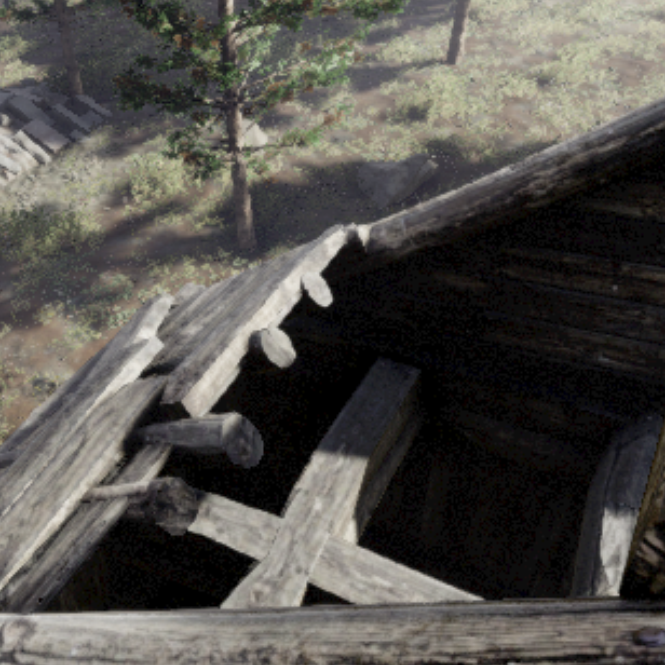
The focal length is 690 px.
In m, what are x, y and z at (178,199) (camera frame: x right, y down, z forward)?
(-3.51, -2.93, 15.05)

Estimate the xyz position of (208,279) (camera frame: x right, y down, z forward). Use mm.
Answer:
(-2451, -1000, 13013)

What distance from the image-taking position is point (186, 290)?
711 cm

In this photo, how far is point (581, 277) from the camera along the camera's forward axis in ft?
18.2

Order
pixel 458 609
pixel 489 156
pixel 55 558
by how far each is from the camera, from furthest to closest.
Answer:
1. pixel 489 156
2. pixel 55 558
3. pixel 458 609

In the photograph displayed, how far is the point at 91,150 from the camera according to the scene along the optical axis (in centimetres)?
1706

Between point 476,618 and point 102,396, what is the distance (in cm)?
390

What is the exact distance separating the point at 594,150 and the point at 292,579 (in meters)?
3.44

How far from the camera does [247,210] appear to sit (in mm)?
13130

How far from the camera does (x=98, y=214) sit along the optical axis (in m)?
14.8

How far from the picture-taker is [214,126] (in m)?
17.3

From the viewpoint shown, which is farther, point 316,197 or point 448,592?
point 316,197

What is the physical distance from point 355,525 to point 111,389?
2.09 m

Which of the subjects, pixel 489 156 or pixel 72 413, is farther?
pixel 489 156

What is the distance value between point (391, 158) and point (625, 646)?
16.6 metres

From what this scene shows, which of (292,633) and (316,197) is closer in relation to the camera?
(292,633)

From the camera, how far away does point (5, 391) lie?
421 inches

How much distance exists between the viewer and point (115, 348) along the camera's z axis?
5809mm

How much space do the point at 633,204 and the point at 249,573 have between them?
3.61 m

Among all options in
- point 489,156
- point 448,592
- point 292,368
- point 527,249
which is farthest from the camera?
point 489,156

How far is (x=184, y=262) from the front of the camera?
43.9 ft

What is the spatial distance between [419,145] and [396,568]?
14.0 m

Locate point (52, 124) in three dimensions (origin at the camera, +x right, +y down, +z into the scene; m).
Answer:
(-7.56, -5.58, 17.73)
